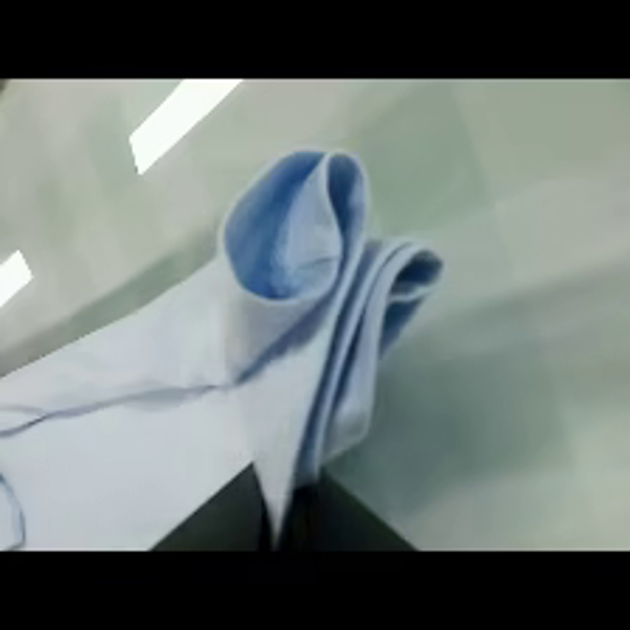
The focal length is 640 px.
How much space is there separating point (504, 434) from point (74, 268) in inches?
10.73

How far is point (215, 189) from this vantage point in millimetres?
275

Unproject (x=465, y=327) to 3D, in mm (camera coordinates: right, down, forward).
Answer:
(61, -7, 204)

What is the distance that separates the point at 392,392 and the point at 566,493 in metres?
0.065

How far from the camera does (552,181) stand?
174 millimetres

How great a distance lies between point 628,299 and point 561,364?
0.026 metres

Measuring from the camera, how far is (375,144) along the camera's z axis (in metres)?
0.211

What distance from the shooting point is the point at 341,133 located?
0.220 metres

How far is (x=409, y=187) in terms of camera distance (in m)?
0.206

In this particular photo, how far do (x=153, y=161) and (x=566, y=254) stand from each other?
0.197 m

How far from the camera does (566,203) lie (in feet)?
0.567

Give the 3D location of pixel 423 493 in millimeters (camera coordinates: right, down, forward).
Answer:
(54, 51, 231)

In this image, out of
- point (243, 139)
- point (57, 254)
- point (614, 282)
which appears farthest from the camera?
point (57, 254)

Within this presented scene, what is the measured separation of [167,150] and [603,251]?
0.640 ft

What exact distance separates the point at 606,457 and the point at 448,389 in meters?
0.050

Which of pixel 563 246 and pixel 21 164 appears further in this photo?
pixel 21 164

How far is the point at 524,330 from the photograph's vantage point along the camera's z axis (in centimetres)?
19.0

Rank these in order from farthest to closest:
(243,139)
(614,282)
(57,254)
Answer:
(57,254) > (243,139) > (614,282)

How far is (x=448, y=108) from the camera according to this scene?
7.47 inches

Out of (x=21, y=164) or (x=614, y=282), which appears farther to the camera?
(x=21, y=164)

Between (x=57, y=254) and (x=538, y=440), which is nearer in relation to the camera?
(x=538, y=440)

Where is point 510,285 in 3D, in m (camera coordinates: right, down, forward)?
(0.070, -0.019, 0.190)

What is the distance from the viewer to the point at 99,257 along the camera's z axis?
0.358 metres
